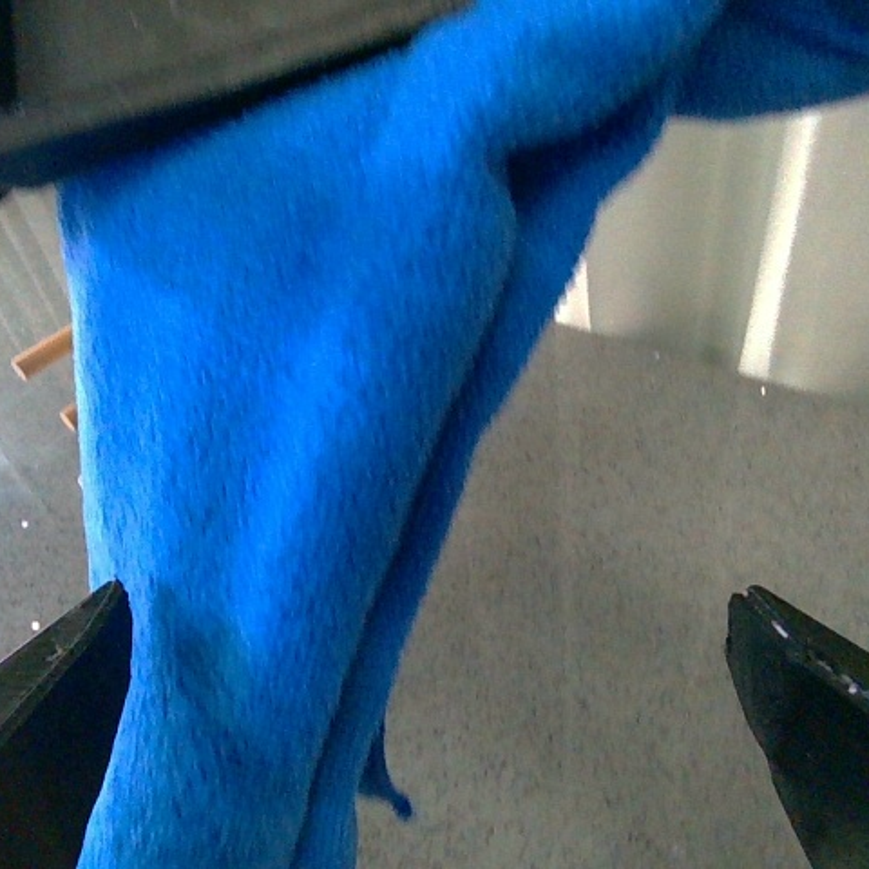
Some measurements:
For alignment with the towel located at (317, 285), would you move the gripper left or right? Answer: left
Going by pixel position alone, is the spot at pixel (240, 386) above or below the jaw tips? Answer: above
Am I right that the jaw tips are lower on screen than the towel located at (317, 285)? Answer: yes
